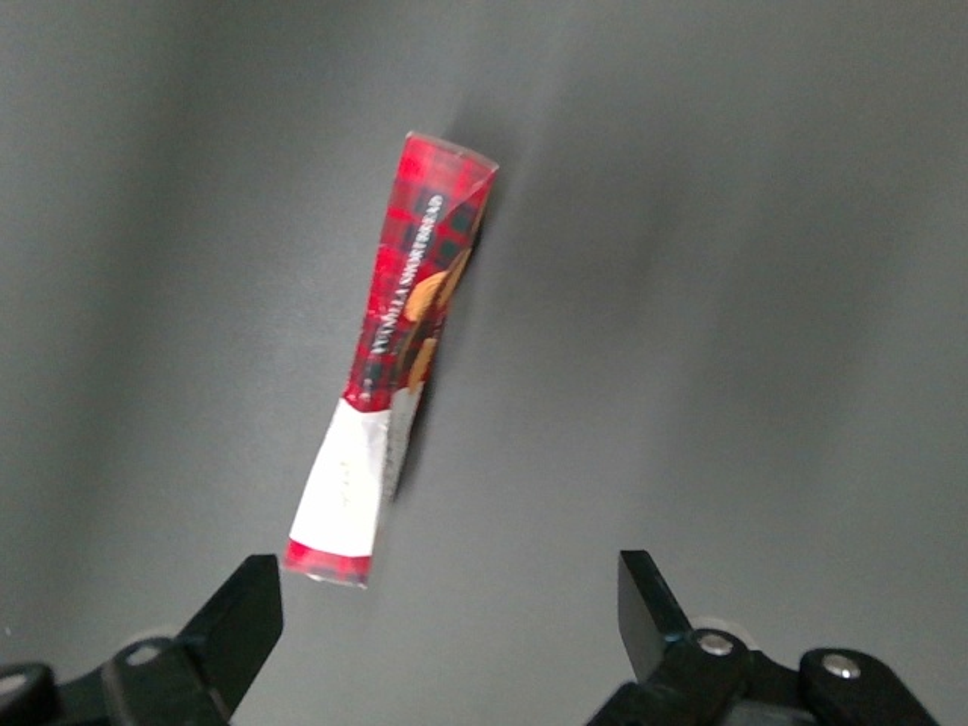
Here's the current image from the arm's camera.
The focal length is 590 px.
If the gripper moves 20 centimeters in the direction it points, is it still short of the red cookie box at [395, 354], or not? no
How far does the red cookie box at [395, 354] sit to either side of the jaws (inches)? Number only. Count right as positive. -1.1
